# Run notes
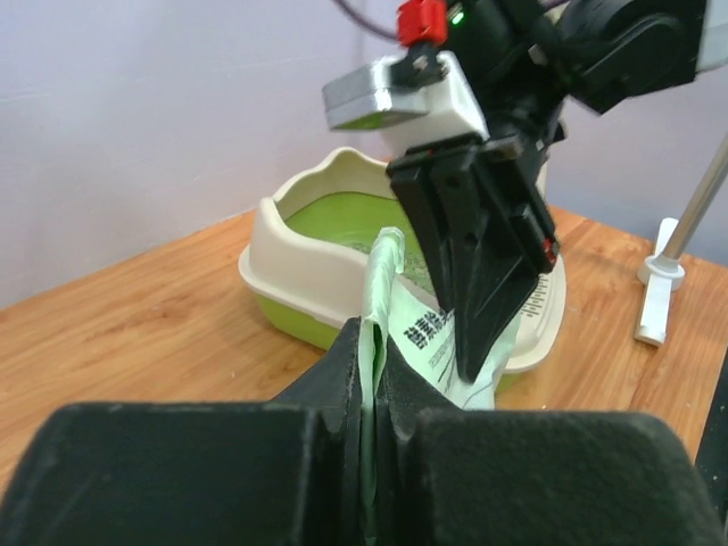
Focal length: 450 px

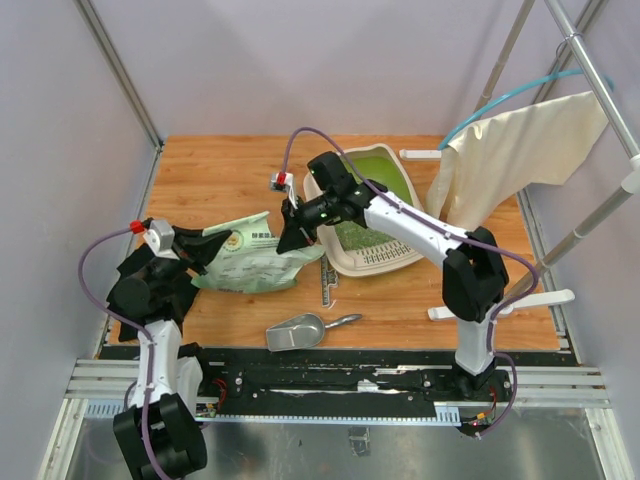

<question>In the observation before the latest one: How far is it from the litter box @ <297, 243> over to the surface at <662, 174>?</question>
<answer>I'd say 27.6 inches.</answer>
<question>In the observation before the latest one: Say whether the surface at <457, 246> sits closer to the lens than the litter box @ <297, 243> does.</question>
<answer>Yes</answer>
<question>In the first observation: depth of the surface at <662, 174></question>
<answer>Its depth is about 30.8 inches.</answer>
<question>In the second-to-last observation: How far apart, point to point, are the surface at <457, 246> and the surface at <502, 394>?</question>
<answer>They're about 11.5 inches apart.</answer>
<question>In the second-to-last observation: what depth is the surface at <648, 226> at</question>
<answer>Around 32.7 inches.</answer>
